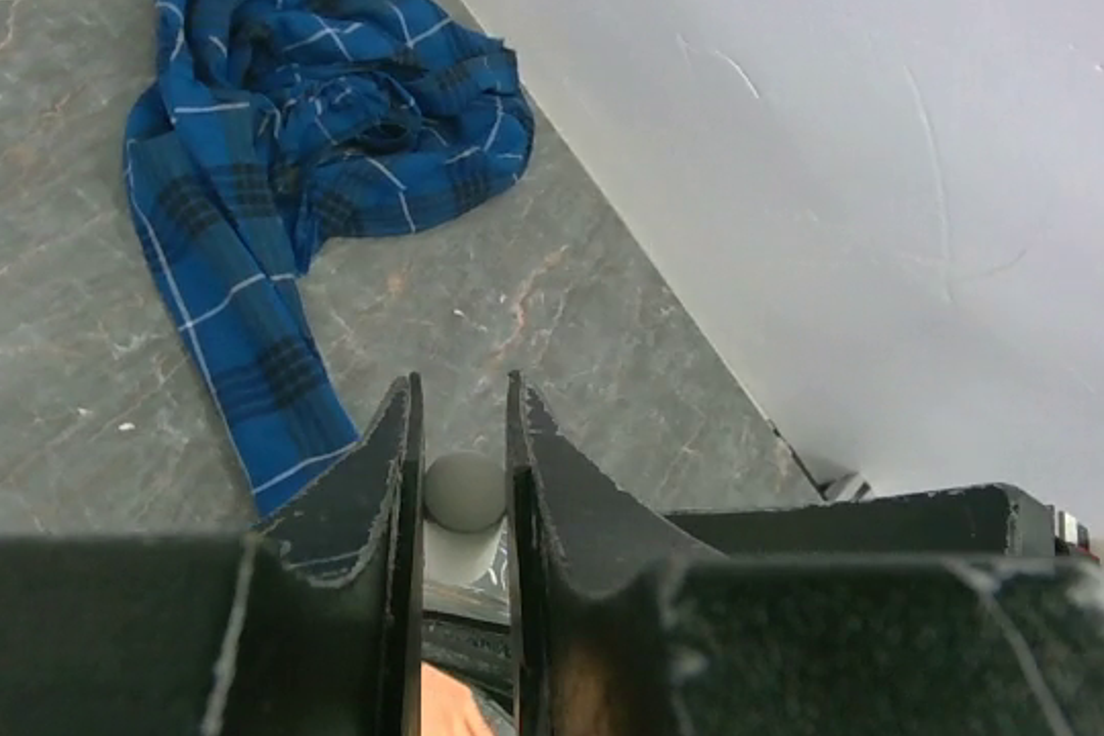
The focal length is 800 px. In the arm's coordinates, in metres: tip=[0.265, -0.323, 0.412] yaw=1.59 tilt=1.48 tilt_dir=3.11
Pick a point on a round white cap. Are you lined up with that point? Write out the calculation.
Round white cap: pixel (467, 493)
Where the gripper would land if lowered vertically: (174, 684)
Offset right in the image ≈ 0.000 m
Offset up in the image ≈ -0.017 m (measured in the arm's xy plane; from this camera angle, the point appears above the landing spot)
Image right, in the arm's axes = (cos(yaw), sin(yaw)) = (cos(1.59), sin(1.59)) = (-0.019, 1.000)
Image up, in the arm's axes = (-sin(yaw), cos(yaw)) = (-1.000, -0.019)
Move = offset right × image right + offset up × image up = 0.000 × (-0.019, 1.000) + (-0.017) × (-1.000, -0.019) = (0.017, 0.000) m
New position = tip + move = (0.265, -0.323) + (0.017, 0.000) = (0.282, -0.323) m
Distance to move = √(0.017² + 0.000²) = 0.017 m
Lined up (within 0.02 m)? 0.017 < 0.02, so yes
